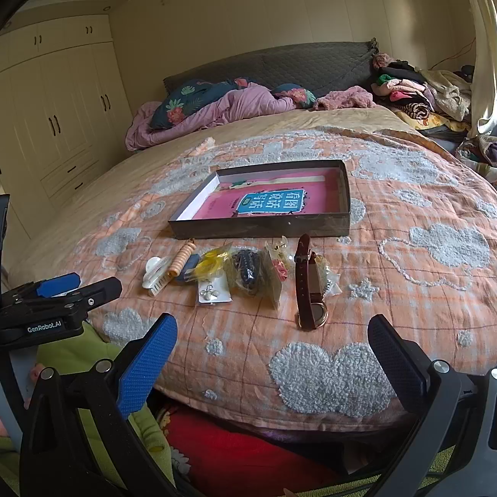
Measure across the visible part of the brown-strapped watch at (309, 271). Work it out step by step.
True size ≈ 10.0 cm
Endpoints: (307, 234), (313, 329)
Apparent size = √((313 − 307)² + (329 − 234)²) = 95 px
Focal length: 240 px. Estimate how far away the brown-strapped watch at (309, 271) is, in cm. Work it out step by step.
Distance = focal length × true size ÷ apparent size = 240 × 10.0 ÷ 95 = 25.3 cm
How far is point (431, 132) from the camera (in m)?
1.212
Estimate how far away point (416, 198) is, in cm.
37.3
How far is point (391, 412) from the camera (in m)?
0.178
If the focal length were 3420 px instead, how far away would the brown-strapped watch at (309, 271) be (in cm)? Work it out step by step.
Distance = focal length × true size ÷ apparent size = 3420 × 10.0 ÷ 95 = 360.0 cm
